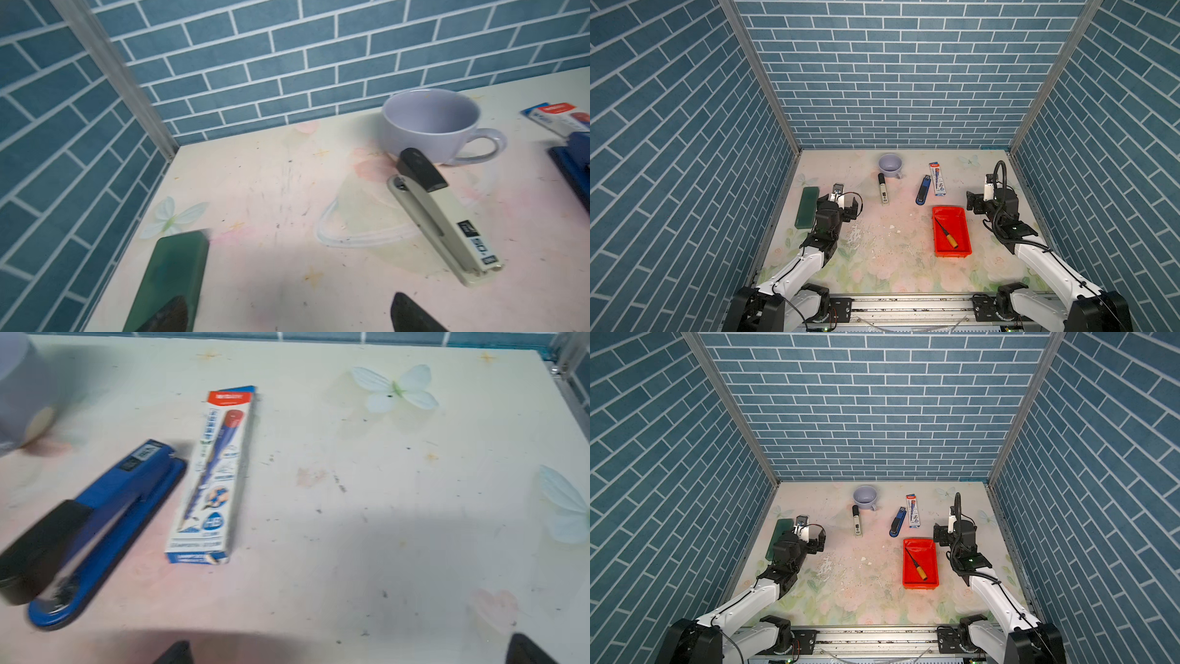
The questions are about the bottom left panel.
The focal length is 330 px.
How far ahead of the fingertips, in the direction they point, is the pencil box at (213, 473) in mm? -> 210 mm
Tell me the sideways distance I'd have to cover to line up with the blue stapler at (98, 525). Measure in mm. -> 186 mm to the left
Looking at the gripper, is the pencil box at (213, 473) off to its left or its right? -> Left
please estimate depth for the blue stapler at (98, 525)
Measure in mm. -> 252 mm
